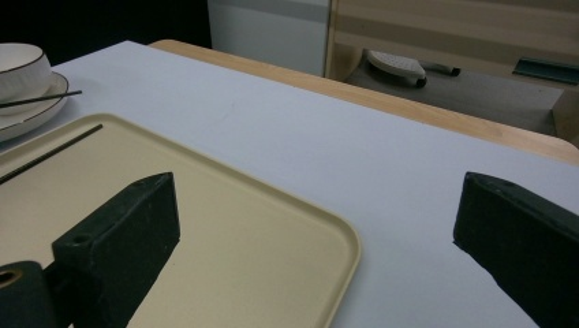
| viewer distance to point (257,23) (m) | 1.523 |
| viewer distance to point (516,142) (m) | 0.397 |
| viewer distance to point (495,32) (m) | 1.119 |
